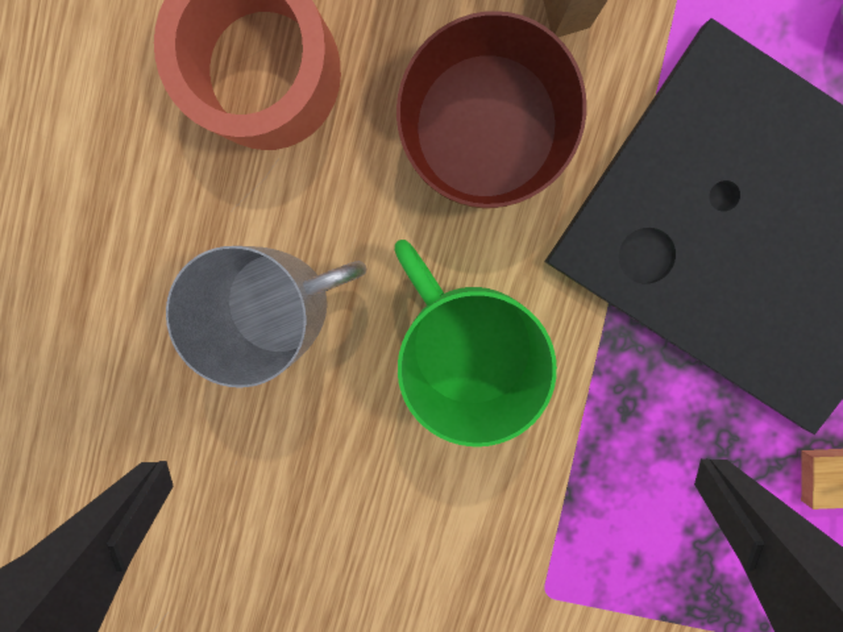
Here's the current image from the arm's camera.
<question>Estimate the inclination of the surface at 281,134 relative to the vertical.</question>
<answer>0°.</answer>
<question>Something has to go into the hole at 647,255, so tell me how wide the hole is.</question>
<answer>3.6 centimeters.</answer>
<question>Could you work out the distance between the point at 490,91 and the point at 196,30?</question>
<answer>18.7 centimeters.</answer>
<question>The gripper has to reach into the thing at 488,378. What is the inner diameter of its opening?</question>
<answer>8.5 centimeters.</answer>
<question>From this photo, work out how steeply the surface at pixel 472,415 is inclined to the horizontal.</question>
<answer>86°.</answer>
